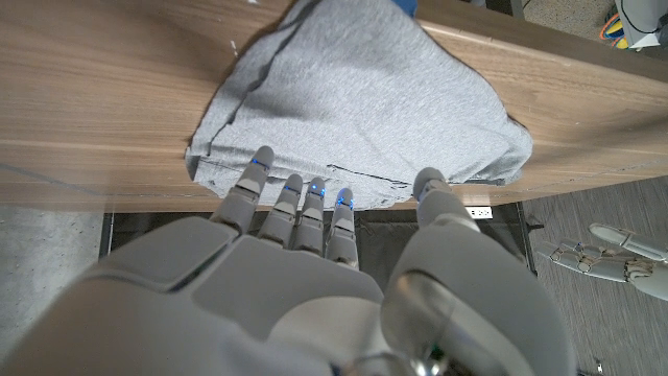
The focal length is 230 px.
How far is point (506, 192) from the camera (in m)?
0.687
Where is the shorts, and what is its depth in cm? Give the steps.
Position in the image: (355, 99)
Endpoints: (210, 104), (502, 104)
Size in the image = 502 - 210 = 292 px
Real size ≈ 25.7 cm
Distance = focal length × real size / size in the image = 230 × 25.7 / 292 = 20.2 cm
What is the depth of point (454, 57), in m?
0.160
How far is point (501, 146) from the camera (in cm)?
29.0
